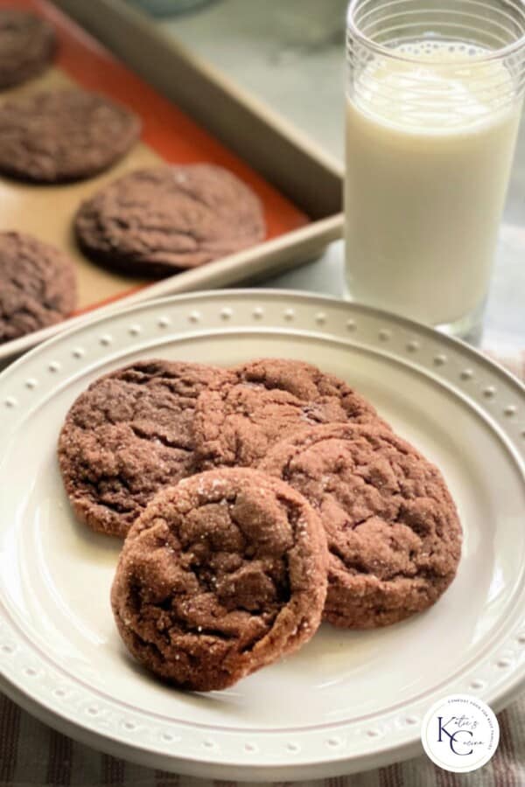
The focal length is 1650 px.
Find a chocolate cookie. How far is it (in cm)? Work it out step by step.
Position in the image: (220, 578)
Edge pixels: (143, 664), (298, 494)
Size in the image = √((298 - 143)² + (664 - 494)²) = 230 px
Actual size ≈ 7.2 cm
Depth = focal length × actual size / size in the image = 1650 × 7.2 / 230 = 51.7 cm
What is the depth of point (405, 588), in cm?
53.7
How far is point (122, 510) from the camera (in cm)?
57.3
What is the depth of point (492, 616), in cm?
53.7
